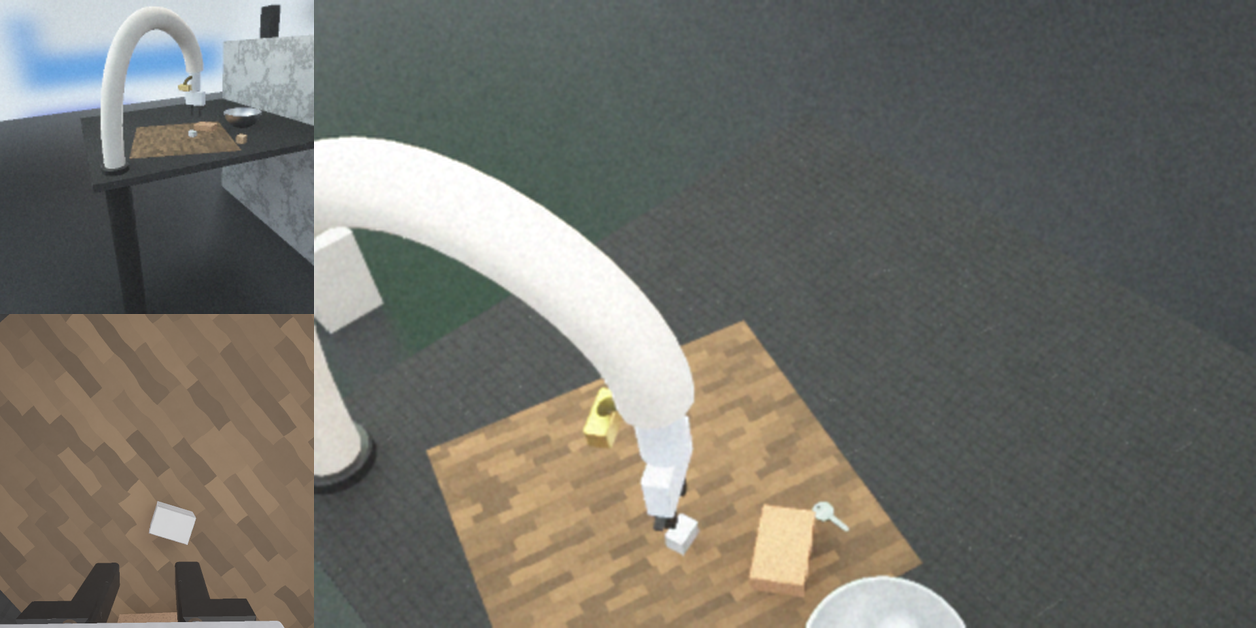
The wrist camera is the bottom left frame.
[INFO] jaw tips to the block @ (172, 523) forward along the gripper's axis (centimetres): 6.5
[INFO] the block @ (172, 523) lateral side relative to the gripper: right
